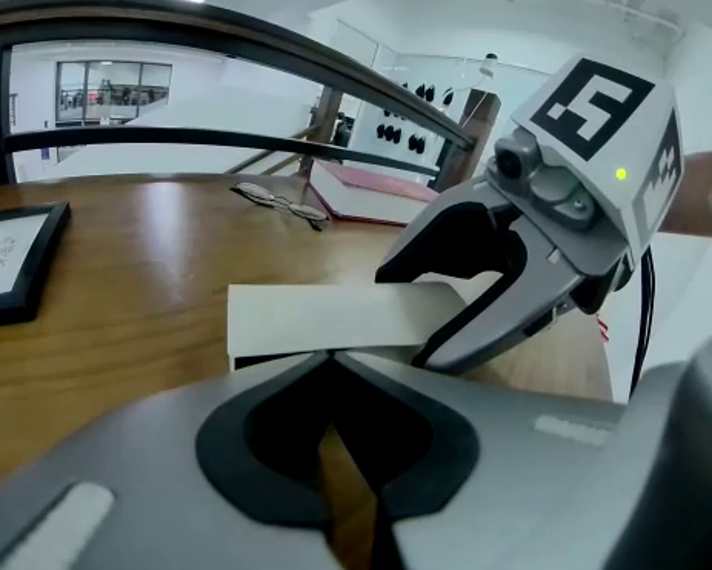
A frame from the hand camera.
Order the spot at pixel 174,315 and the spot at pixel 359,54 by distance to the camera: which is closest?
=> spot at pixel 174,315
camera to the spot at pixel 385,197 distance pls
Use cm.
=> 33.6
From the spot at pixel 323,226, how far is the spot at pixel 326,126? Use cm.
=> 209.1
How far does the camera sit from the spot at pixel 345,180? Use cm.
=> 30.9
Okay, how far behind the spot at pixel 326,126 does the spot at pixel 425,74 sit? Use cm.
=> 69.1
Distance from camera to the spot at pixel 323,226: does it exceed 44 centimeters? True or false?
=> False.
